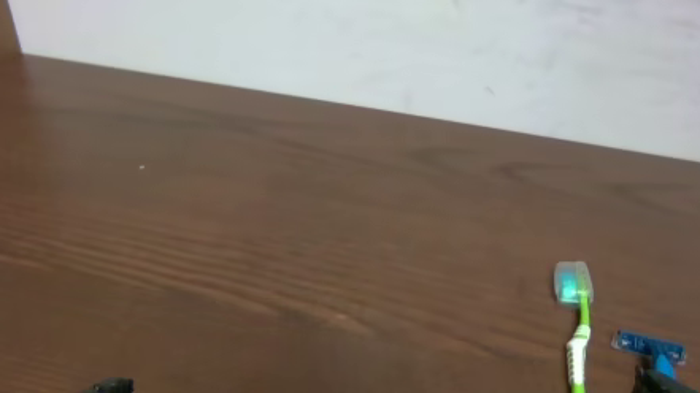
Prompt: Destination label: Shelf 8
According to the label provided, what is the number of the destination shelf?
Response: Shelf 8

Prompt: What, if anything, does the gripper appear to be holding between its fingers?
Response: Nothing appears to be held.

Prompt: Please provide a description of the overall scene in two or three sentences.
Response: A largely empty dark brown wooden surface with visible grain stands against a white background. Near the lower right are a green and white toothbrush with a clear head cover and a blue object with a flat, rectangular head. Small dark parts of the gripper are visible along the bottom edge.

Prompt: Along the viewing direction, how far away is the toothbrush @ 578,385, in cm? Leave out the unit.
Response: 28.1

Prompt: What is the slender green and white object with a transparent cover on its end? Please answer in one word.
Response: Toothbrush

Prompt: How much distance separates the camera from the spot at 50,298, in cm? Leave out the unit.
Response: 32.2

